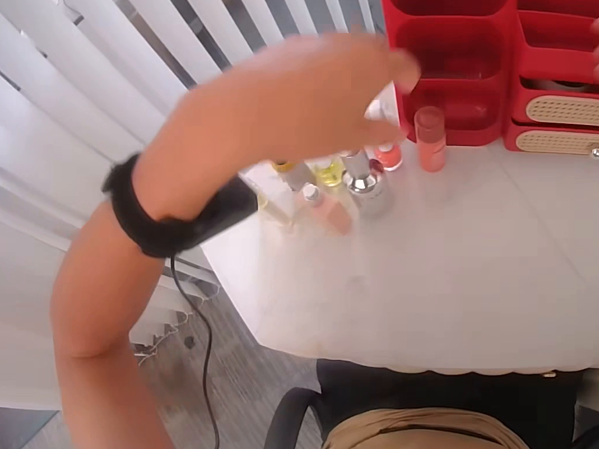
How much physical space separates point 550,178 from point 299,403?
0.482 meters

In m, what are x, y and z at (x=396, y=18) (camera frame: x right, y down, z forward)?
(0.084, -0.192, 0.283)

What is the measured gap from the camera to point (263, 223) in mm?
460

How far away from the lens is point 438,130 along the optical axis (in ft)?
1.079

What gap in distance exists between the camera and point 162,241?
0.659 feet

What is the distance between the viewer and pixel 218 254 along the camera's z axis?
0.473 metres

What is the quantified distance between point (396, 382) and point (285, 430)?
0.645 feet

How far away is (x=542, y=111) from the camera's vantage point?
0.270m

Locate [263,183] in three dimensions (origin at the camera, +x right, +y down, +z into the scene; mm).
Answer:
(-46, -50, 447)

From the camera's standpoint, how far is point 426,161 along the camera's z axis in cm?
38.1

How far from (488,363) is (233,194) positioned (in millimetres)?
329

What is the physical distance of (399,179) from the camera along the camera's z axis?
414mm

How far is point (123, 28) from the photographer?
515 mm

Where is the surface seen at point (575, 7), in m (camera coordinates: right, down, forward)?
(0.240, -0.195, 0.203)

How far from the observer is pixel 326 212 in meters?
0.372
